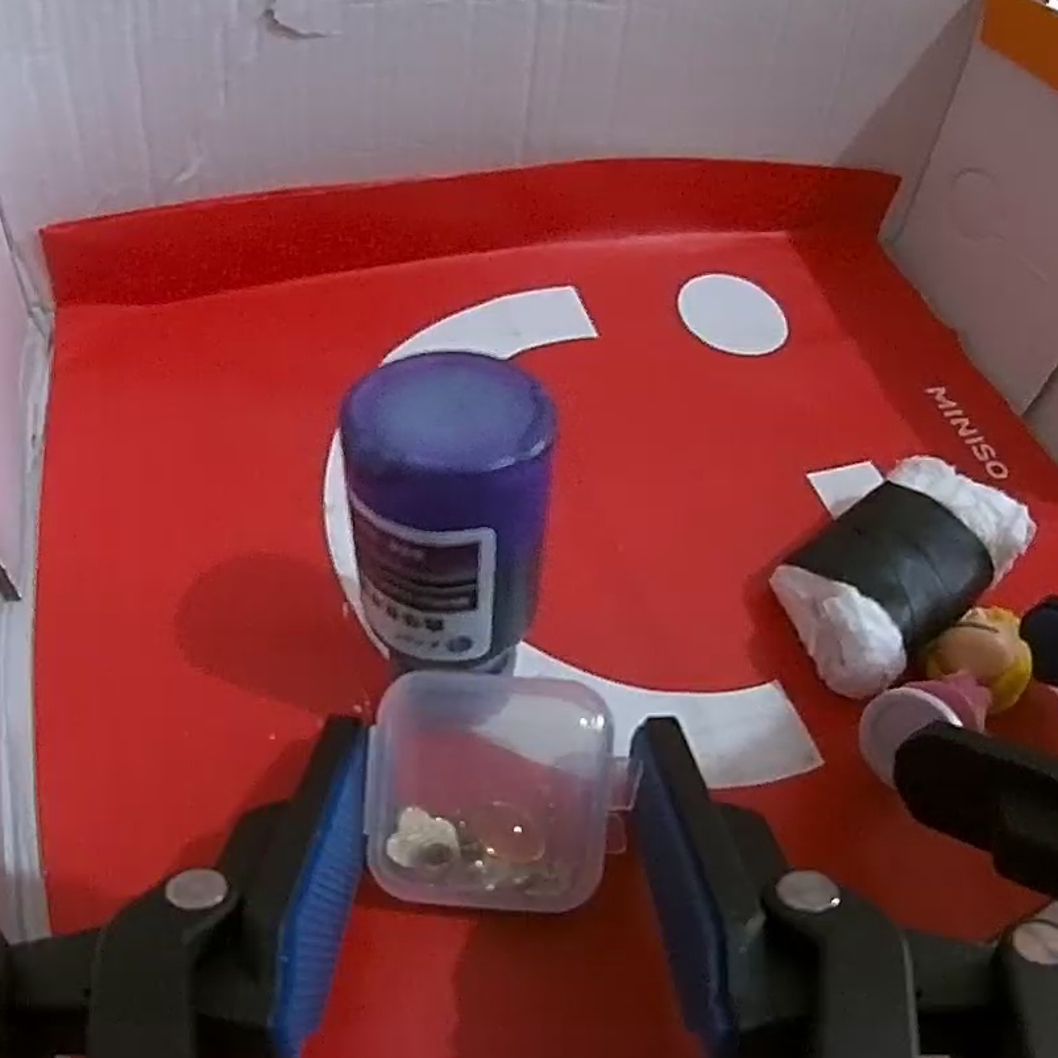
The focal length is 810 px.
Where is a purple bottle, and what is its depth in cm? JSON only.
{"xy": [444, 439], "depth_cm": 9.3}
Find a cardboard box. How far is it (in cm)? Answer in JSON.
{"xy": [349, 23], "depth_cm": 15.4}
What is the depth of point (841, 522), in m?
0.152
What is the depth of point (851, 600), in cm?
13.5
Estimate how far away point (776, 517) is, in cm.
17.1
